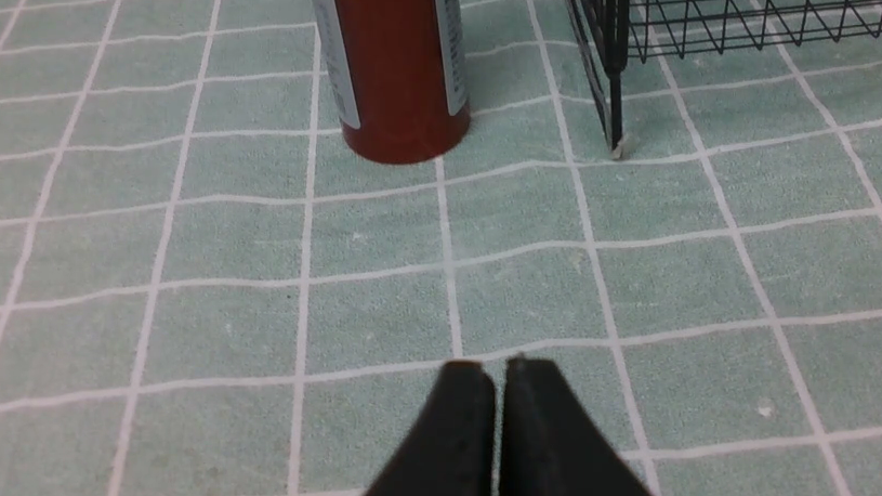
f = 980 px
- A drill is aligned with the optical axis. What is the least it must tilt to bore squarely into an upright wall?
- 45 deg.
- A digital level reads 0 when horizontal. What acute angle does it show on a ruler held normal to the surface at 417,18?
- 2 deg.
